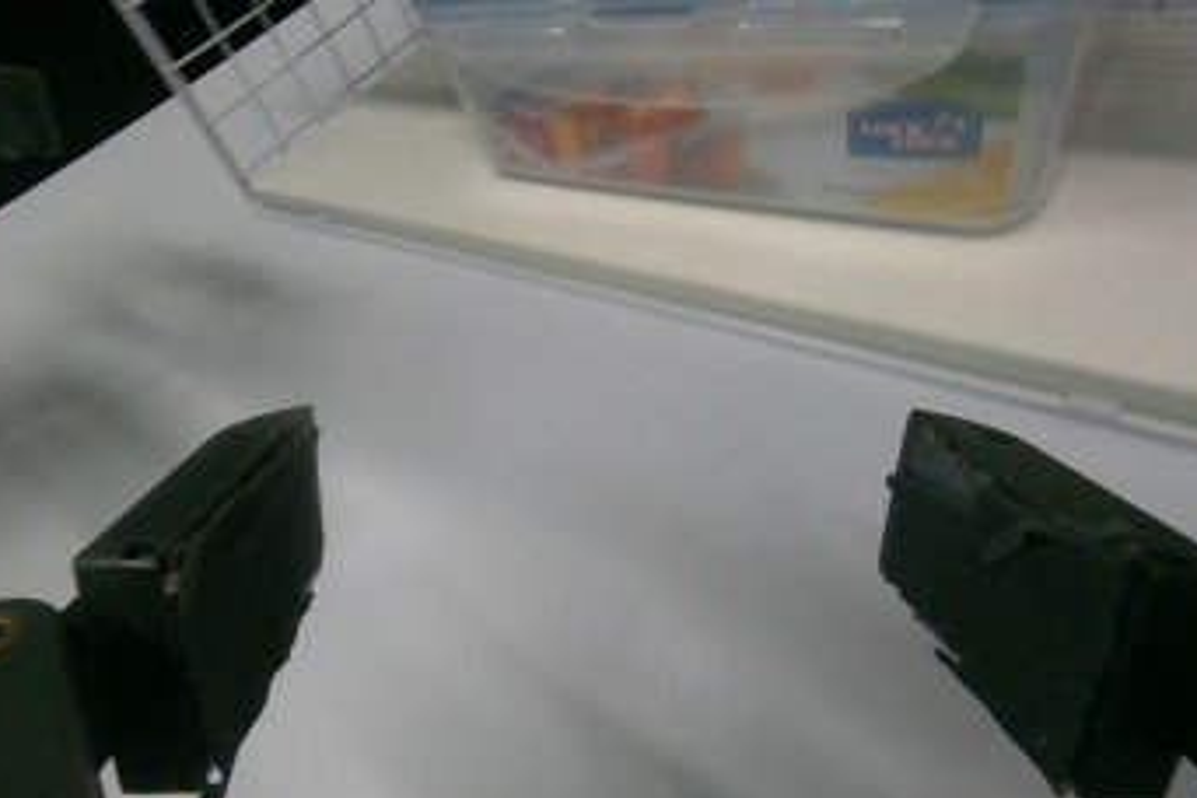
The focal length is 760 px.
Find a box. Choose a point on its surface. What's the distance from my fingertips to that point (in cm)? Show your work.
Where the fingertips would meet: pixel (587, 463), depth ≈ 11.2 cm
Box: pixel (855, 110), depth ≈ 18.4 cm
Forward = object depth − fingertip depth = 18.4 − 11.2 = 7.2 cm
Right of the fingertips ≈ 7.1 cm
Down from the fingertips ≈ -8.2 cm
Straight-line distance = √(forward² + right² + down²) = √(7.2² + 7.1² + (-8.2)²) = 13.0 cm
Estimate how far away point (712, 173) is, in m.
0.228
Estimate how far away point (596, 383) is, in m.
0.223
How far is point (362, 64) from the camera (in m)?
0.442
